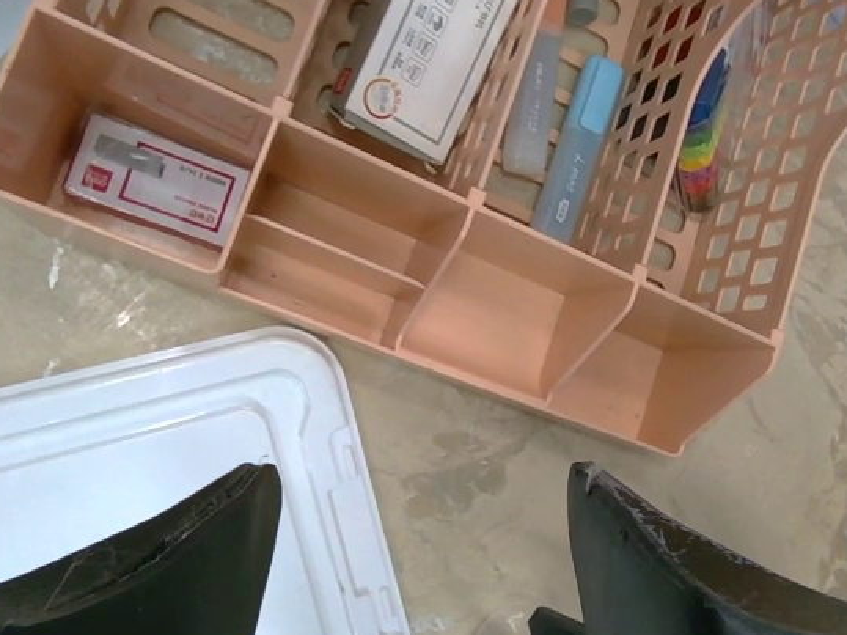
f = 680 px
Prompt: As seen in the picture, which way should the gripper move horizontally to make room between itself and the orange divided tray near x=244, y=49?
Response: Right

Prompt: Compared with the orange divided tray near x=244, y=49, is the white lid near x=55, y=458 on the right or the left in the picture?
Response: Left

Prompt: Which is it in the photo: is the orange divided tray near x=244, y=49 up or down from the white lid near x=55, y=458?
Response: Up

